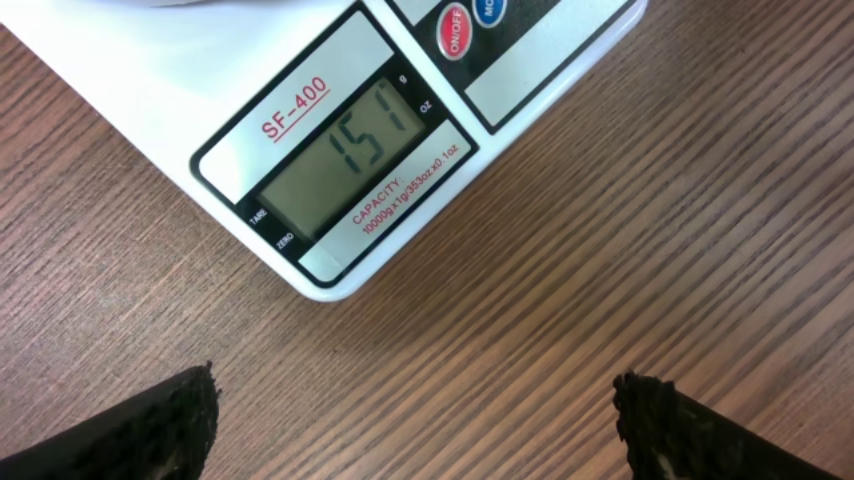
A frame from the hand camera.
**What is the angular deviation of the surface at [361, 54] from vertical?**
82°

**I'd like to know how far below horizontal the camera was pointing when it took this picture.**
77°

